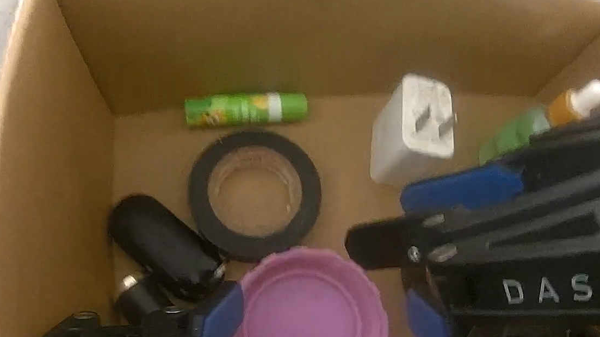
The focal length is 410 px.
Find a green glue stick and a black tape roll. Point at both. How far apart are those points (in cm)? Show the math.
Green glue stick: pixel (247, 110), depth ≈ 20.5 cm
Black tape roll: pixel (256, 195), depth ≈ 19.5 cm
Gap in the image plane ≈ 4.5 cm
Depth gap = 20.5 − 19.5 = 1.0 cm
Straight-line distance = √(gap in the image plane² + depth gap²) = √(4.5² + 1.0²) = 4.6 cm
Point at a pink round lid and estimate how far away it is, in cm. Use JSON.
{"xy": [313, 326], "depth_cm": 17.7}
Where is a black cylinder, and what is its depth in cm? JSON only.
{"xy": [166, 251], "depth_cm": 17.3}
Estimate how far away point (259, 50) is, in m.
0.181
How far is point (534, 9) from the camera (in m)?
0.180
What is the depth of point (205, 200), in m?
0.184
